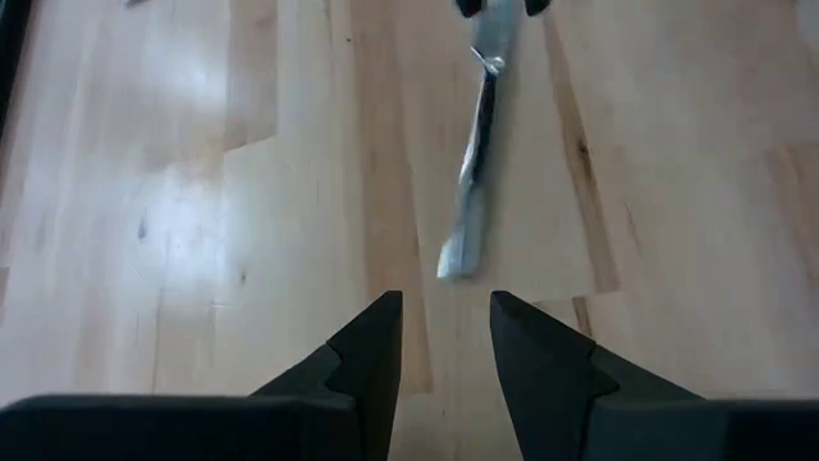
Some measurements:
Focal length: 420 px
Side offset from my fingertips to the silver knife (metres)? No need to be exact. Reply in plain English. I need to move sideways to line up with the silver knife, and the move is 0.01m right.
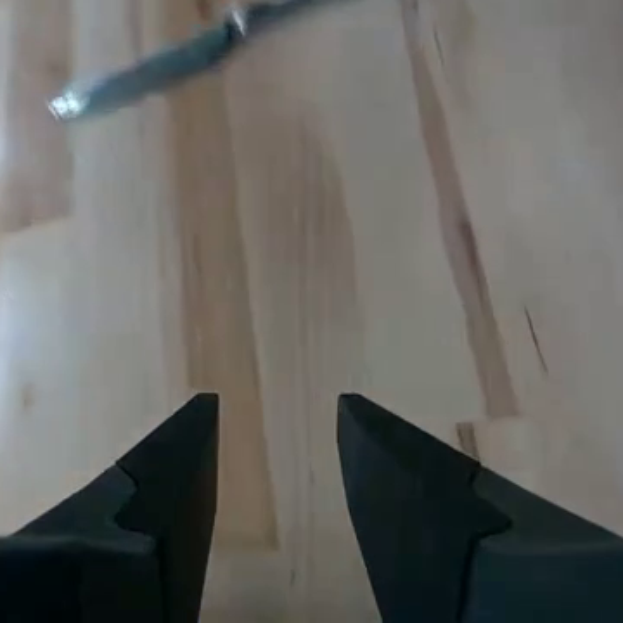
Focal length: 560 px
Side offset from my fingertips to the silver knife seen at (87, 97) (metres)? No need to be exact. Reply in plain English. I need to move sideways to line up with the silver knife seen at (87, 97), and the move is 0.09m left.
